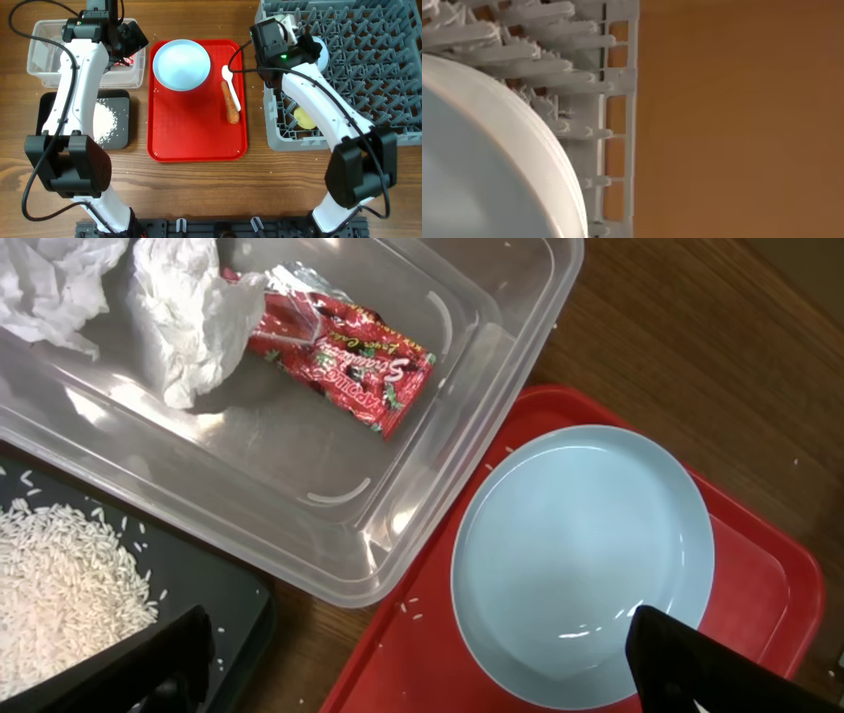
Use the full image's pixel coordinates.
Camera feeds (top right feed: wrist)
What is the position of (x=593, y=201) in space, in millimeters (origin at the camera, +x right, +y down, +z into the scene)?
(-49, 101, 485)

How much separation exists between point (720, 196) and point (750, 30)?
0.835 ft

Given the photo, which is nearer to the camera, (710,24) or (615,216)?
(615,216)

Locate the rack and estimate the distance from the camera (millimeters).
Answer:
(560, 62), 352 millimeters

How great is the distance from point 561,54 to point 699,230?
33.9 centimetres

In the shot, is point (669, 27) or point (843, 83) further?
point (669, 27)

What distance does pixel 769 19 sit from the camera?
2.036 feet

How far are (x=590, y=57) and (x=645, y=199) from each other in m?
0.263

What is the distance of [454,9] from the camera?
0.991 ft

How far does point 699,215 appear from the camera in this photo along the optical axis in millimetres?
615

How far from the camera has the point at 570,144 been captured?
49.7cm

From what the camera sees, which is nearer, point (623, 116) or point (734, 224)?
point (623, 116)

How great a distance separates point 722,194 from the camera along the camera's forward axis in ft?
2.001

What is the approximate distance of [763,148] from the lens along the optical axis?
0.602 meters

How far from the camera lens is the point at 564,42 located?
442 mm

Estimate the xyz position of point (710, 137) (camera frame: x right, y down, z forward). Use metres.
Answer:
(0.116, 0.029, 0.625)

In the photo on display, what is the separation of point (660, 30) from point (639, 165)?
0.734 feet

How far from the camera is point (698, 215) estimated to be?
2.021 ft
